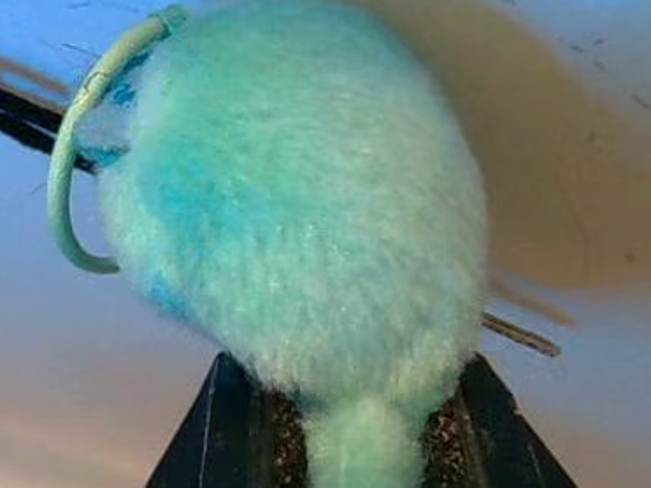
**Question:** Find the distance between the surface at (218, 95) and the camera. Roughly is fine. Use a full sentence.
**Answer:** Along the camera's viewing axis, the surface at (218, 95) is 8 centimetres out.

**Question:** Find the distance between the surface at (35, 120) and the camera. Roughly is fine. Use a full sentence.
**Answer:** Along the camera's viewing axis, the surface at (35, 120) is 13 centimetres out.

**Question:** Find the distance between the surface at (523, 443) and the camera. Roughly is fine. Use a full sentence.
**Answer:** Along the camera's viewing axis, the surface at (523, 443) is 8 centimetres out.

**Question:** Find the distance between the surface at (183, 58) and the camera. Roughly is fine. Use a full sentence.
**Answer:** Along the camera's viewing axis, the surface at (183, 58) is 8 centimetres out.

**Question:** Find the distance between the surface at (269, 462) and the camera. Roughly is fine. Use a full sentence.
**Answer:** Along the camera's viewing axis, the surface at (269, 462) is 7 centimetres out.

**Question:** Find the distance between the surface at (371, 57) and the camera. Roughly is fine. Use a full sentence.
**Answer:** Along the camera's viewing axis, the surface at (371, 57) is 8 centimetres out.

